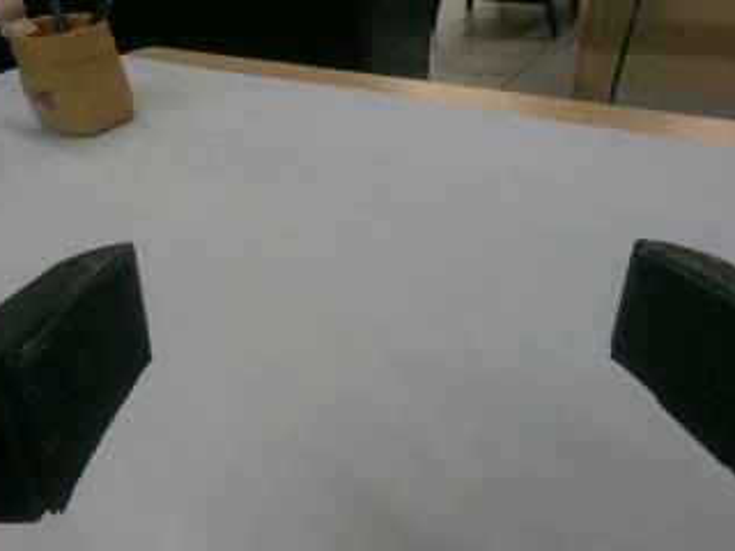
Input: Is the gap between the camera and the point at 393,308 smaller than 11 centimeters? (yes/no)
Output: No.
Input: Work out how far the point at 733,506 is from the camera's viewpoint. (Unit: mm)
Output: 150 millimeters.
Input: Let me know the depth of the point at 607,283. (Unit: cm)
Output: 23.0 centimeters.
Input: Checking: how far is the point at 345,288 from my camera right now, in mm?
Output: 236 millimeters.
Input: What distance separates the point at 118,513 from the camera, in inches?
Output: 6.1 inches.
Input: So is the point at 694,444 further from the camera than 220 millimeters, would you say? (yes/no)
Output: No.
